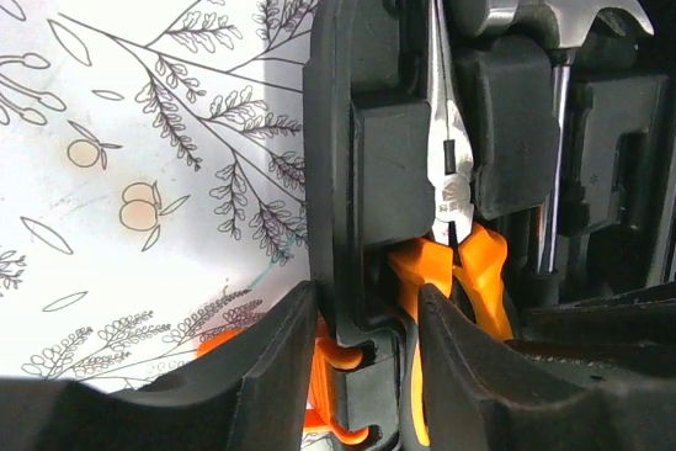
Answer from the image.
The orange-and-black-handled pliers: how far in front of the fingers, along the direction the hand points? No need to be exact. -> 1 cm
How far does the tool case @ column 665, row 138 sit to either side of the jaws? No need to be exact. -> 11 cm to the right
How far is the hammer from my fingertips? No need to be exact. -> 10 cm
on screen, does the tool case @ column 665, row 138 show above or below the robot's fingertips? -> above
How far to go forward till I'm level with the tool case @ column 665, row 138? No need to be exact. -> 6 cm
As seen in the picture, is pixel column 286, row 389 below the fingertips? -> yes
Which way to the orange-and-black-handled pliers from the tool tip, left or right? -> right
